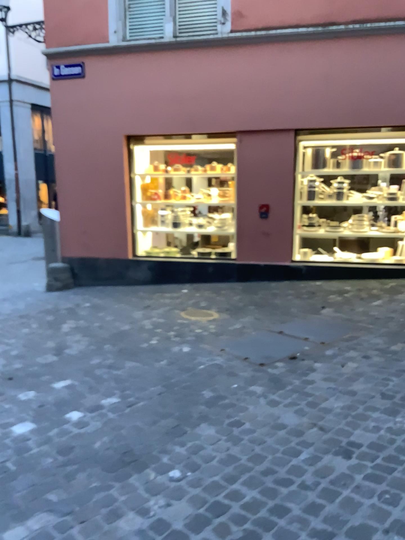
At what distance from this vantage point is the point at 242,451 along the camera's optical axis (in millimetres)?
2201

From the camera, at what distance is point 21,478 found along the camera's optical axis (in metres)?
2.12

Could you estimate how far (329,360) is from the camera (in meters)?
3.36

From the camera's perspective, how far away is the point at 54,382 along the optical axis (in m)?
3.31

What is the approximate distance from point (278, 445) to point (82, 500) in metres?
0.95

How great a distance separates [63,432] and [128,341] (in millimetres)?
1643

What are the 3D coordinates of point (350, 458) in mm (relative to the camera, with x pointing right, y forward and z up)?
(681, 2064, -888)

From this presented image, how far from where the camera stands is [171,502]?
1.87m

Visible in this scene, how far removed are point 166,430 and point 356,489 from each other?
104cm

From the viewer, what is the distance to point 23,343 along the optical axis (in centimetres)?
428

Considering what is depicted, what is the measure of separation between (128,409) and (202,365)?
83cm

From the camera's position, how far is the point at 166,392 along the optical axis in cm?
299

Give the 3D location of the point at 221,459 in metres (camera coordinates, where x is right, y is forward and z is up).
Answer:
(0.09, 2.14, -0.93)

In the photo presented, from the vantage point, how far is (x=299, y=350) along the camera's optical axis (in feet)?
12.0

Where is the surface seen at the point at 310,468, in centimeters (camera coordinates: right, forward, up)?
(48, 201, -91)

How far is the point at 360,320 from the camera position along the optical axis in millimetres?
4371
